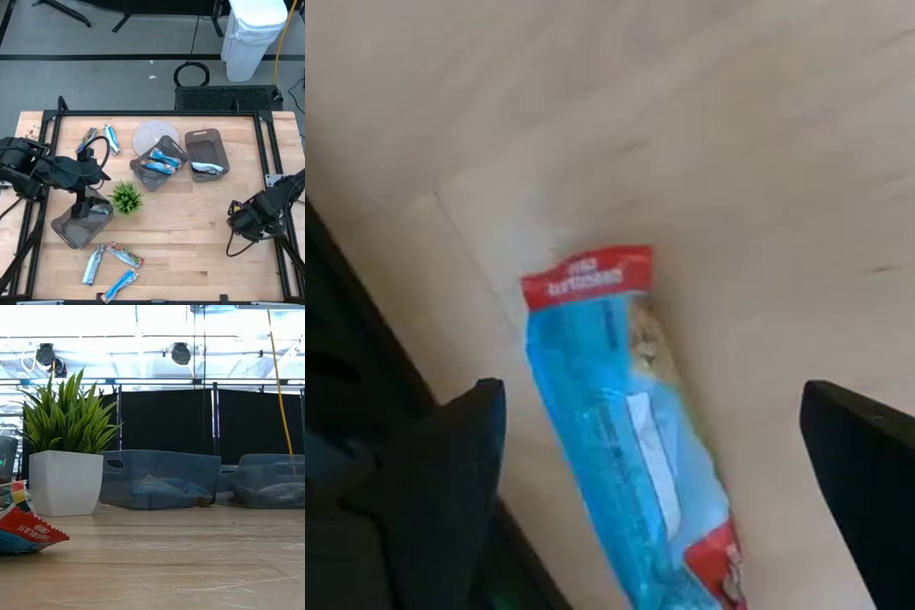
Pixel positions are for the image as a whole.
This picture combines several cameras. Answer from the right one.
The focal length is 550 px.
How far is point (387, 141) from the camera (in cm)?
14.5
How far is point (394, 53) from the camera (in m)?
0.136
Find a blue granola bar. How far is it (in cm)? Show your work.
Pixel: (625, 430)
Opposite edges: (567, 460), (691, 422)
Span in pixels = sqrt((691 - 567)^2 + (460 - 422)^2) = 130 px
Physical span ≈ 3.2 cm
Distance from the camera = focal length * physical span / span in pixels = 550 * 3.2 / 130 = 13.5 cm
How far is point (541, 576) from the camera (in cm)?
18.3
